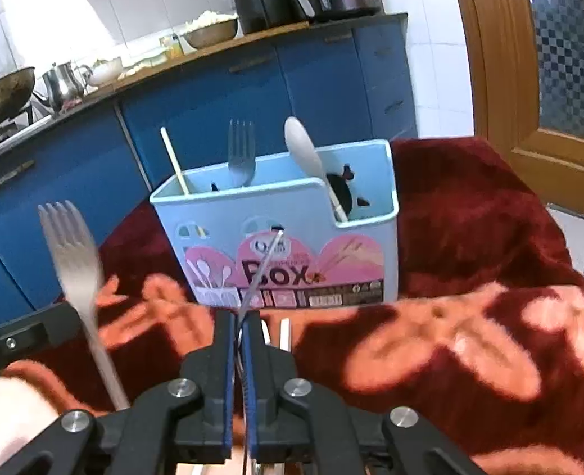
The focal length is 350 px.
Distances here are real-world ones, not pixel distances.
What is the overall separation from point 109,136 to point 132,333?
508mm

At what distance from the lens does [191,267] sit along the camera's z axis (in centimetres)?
28.6

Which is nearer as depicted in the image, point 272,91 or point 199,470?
point 199,470

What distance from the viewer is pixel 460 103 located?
4.214 ft

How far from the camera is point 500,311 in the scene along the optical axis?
0.722ft

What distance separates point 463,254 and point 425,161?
187 mm

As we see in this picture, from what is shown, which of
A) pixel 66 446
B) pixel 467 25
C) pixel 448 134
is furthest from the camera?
pixel 448 134

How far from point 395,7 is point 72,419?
1623 mm

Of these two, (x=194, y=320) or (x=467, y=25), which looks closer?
(x=194, y=320)

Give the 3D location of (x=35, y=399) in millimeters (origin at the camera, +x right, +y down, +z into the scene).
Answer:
(-228, 154, 226)

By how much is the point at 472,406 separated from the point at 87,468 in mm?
204

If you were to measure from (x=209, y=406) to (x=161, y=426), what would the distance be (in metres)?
0.013

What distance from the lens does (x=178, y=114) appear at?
71.7cm

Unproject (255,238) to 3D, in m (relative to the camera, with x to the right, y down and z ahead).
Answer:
(-0.026, 0.000, 0.250)

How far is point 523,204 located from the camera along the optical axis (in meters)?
0.301

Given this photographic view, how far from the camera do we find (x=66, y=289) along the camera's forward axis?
0.475ft

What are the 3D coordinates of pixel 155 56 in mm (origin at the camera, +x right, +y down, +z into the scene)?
(-426, -600, 956)

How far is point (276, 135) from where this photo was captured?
3.068 feet

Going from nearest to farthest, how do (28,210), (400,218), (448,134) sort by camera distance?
(400,218), (28,210), (448,134)

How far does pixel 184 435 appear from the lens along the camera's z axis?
6.5cm

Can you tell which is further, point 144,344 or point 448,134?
point 448,134

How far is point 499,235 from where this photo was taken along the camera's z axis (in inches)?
11.31
